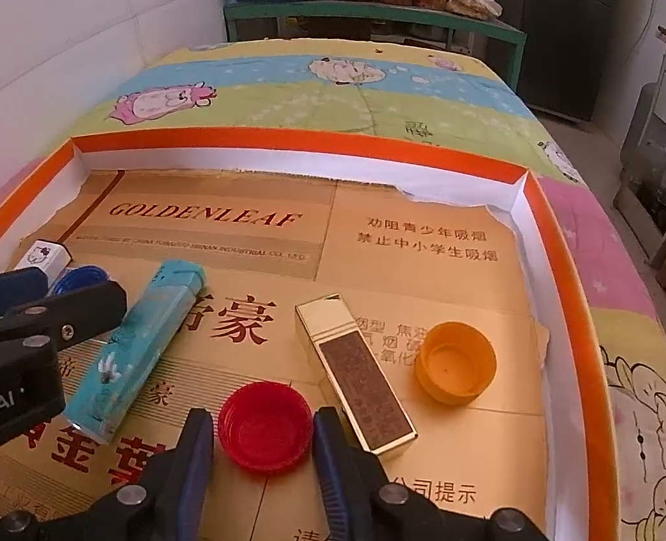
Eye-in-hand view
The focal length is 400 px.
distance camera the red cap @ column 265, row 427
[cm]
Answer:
Looks like 11.9 centimetres.
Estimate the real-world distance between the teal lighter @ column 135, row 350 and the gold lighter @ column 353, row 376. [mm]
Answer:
Close to 79 millimetres.
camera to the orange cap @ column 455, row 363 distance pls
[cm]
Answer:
The depth is 14.1 centimetres.
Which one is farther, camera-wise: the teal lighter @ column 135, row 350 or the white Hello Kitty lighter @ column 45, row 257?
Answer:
The farther one is the white Hello Kitty lighter.
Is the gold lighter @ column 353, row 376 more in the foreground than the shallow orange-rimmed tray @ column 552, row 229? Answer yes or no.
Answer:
yes
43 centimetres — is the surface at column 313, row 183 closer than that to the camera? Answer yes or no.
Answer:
yes
